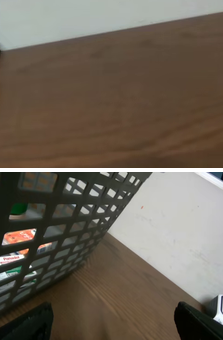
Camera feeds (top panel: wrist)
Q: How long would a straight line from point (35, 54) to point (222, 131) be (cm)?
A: roughly 36.5 cm
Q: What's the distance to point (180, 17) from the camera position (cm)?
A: 59.7 cm from the camera.
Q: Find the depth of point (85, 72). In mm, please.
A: 480 mm.
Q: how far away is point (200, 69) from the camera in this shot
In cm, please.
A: Roughly 44.2 cm from the viewpoint.
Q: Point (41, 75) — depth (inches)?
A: 19.3 in, roughly.
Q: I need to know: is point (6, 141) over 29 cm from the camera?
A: yes
